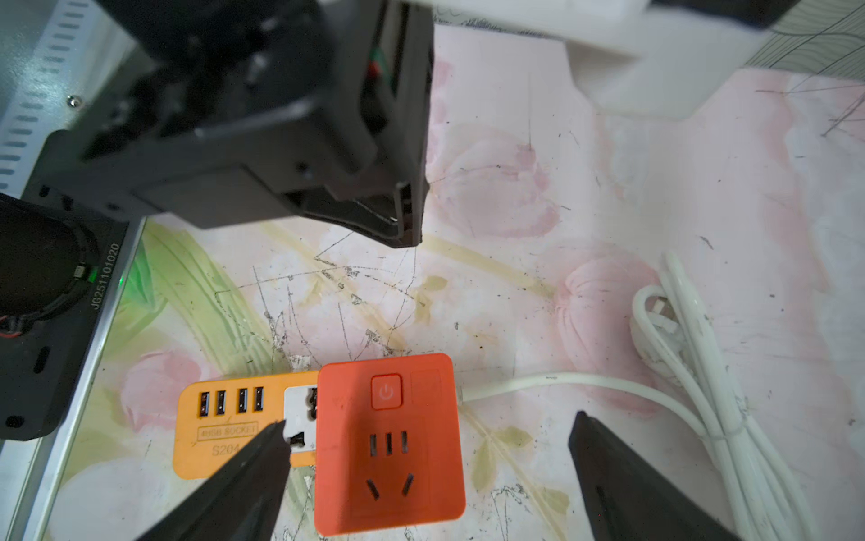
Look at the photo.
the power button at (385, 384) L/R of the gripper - left
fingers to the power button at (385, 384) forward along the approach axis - 3.2 cm
